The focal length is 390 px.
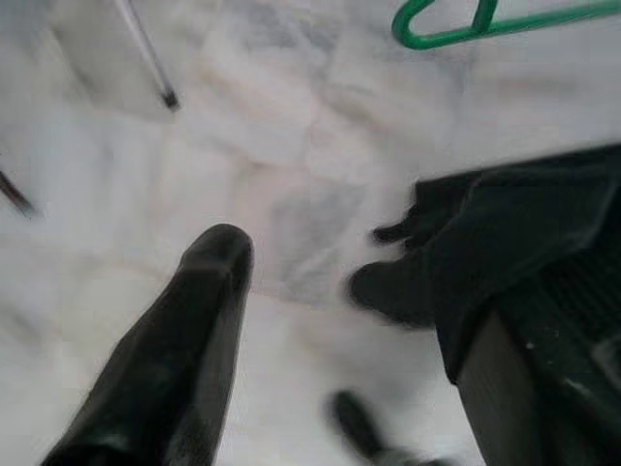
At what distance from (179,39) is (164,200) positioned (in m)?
0.35

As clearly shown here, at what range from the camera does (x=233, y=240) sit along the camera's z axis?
0.09 m

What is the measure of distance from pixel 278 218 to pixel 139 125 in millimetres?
350

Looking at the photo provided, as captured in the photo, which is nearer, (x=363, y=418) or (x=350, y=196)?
(x=363, y=418)

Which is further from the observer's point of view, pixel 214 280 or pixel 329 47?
pixel 329 47

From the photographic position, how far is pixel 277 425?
62.5cm

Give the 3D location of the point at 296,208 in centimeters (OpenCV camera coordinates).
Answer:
(-2.7, -4.8, 70.3)

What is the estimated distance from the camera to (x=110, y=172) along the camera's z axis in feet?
2.47

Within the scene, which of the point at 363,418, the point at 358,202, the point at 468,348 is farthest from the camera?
the point at 358,202

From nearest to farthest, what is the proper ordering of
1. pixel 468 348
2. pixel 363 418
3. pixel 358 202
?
pixel 468 348
pixel 363 418
pixel 358 202

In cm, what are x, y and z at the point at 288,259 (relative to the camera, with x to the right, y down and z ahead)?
(-4.0, 4.4, 68.1)

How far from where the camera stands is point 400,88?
0.77m

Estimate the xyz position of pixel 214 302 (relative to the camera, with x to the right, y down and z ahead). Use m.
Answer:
(-0.017, 0.012, 0.069)

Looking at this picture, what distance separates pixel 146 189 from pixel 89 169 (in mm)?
134

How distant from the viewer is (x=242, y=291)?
0.286ft

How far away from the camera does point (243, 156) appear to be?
72.9 cm

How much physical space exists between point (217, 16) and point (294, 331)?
66.0 cm

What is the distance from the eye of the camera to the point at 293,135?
2.427ft

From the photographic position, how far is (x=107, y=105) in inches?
30.77

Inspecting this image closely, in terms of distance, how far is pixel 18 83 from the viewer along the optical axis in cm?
79.1

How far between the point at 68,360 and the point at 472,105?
0.89m

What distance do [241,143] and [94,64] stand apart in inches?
14.50
